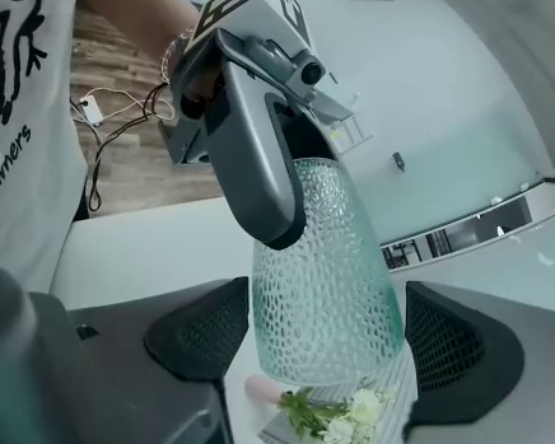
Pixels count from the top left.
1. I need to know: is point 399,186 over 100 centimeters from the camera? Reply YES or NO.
YES
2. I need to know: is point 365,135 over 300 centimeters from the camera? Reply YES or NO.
NO
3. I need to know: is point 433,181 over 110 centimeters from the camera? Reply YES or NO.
YES
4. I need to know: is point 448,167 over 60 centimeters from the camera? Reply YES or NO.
YES
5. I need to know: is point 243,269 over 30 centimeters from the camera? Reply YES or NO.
YES
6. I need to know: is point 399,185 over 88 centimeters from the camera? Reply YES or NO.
YES
